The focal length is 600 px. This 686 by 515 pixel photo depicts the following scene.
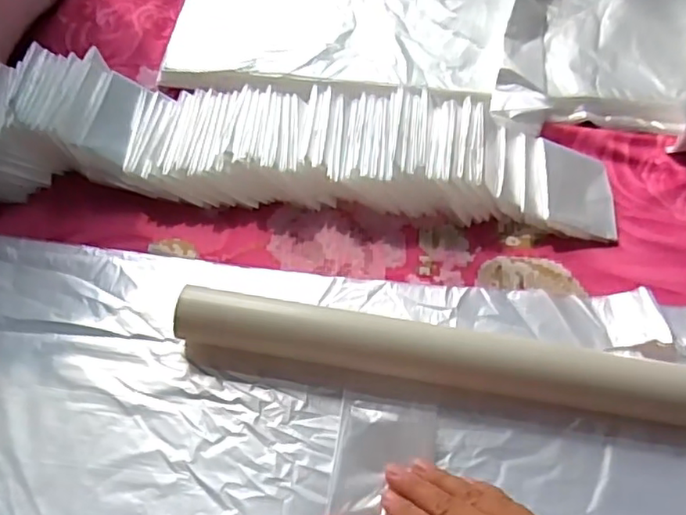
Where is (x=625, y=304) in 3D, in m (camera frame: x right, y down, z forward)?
(0.201, 0.034, 0.447)

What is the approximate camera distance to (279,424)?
0.395 metres

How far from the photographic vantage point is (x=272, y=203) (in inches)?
19.64

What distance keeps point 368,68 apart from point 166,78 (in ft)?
0.609

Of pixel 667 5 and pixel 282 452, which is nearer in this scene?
pixel 282 452

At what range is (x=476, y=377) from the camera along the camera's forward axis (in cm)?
41.1

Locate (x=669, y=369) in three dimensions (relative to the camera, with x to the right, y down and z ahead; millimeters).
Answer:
(204, 70, 392)

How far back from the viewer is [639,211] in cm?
50.7

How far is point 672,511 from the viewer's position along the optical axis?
37.7 centimetres

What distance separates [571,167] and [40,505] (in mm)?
459

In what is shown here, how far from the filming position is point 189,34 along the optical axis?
582mm

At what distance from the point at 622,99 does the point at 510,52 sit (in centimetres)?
10.5

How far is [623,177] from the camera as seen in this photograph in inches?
20.76

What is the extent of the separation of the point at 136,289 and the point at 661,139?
458 millimetres

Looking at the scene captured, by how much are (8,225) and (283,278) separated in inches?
8.97

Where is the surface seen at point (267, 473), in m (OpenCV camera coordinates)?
(-0.048, 0.137, 0.378)

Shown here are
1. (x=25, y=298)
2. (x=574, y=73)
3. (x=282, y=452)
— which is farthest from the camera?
(x=574, y=73)

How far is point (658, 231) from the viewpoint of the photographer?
0.498m

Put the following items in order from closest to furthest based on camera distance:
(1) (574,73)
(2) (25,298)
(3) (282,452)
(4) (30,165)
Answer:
(3) (282,452) < (2) (25,298) < (4) (30,165) < (1) (574,73)

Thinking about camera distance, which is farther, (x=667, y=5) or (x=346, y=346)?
(x=667, y=5)

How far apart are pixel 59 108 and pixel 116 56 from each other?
131mm

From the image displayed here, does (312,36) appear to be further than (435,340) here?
Yes

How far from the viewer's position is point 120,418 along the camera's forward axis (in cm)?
39.2
